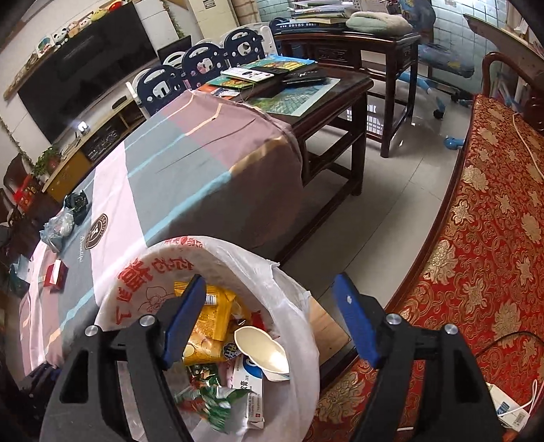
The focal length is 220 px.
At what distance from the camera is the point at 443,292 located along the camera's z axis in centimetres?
20.8

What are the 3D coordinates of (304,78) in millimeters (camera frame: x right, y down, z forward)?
(74, -326, 413)

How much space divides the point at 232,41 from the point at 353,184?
151.6 cm

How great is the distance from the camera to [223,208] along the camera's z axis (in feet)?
1.00

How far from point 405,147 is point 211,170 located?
96.3cm

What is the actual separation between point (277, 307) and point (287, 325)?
0.058 ft

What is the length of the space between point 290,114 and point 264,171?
13.2cm

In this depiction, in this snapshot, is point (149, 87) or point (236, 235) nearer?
point (236, 235)

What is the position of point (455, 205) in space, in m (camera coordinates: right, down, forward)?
(0.310, -0.027, 0.268)

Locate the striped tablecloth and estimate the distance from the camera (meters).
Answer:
[191,176], 0.314 meters

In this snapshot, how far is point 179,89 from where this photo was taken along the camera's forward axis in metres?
1.29

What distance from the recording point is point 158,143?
0.43 m

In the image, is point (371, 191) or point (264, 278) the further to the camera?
point (371, 191)

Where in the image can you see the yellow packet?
(219, 309)

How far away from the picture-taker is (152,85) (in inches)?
44.55

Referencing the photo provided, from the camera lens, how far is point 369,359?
6.1 centimetres

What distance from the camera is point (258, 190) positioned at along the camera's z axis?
0.33 meters

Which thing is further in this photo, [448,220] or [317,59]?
[317,59]

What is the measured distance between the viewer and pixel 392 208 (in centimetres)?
70.7

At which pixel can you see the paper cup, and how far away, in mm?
[260, 348], 222 mm

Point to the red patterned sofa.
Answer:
(486, 221)
